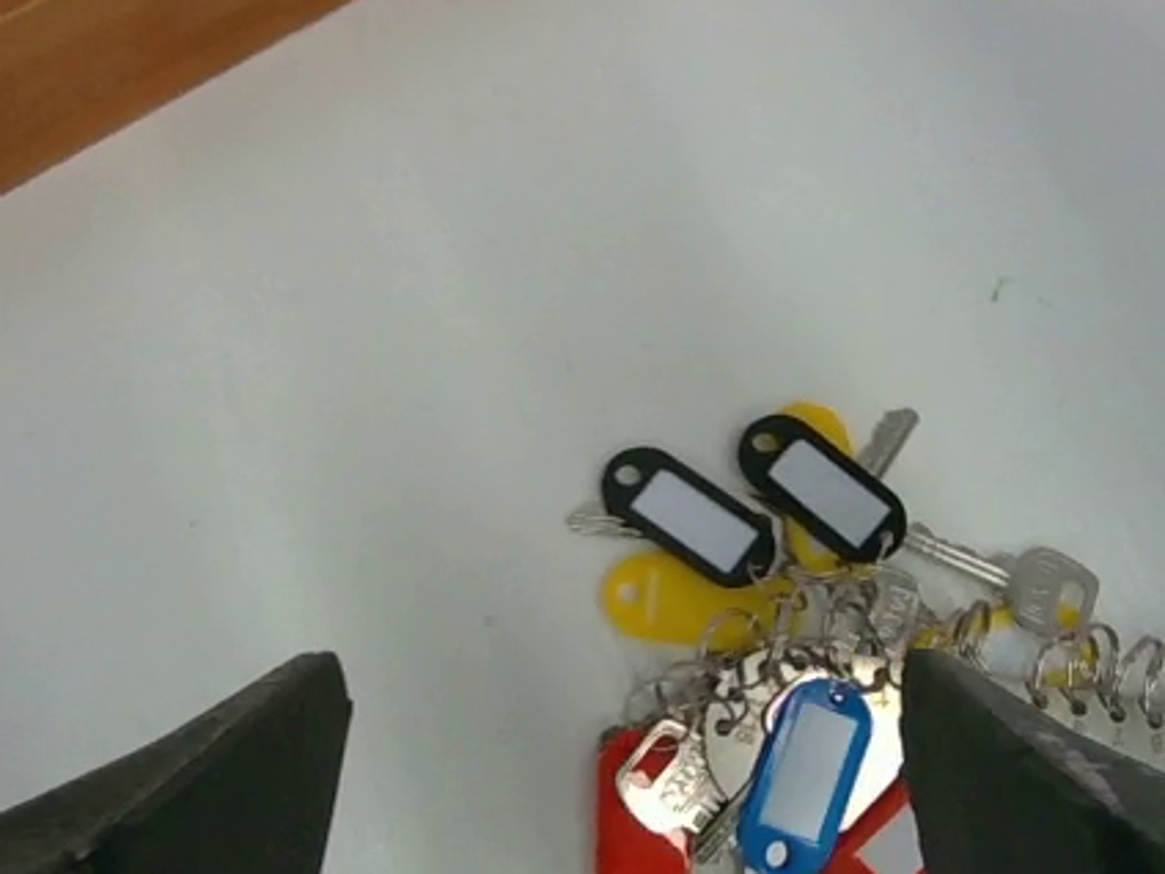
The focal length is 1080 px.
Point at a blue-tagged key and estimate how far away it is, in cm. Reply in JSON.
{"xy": [792, 820], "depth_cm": 24.6}
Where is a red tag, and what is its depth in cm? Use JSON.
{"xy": [638, 867], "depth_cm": 24.4}
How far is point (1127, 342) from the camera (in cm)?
29.5
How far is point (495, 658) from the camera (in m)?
0.258
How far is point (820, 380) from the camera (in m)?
0.284
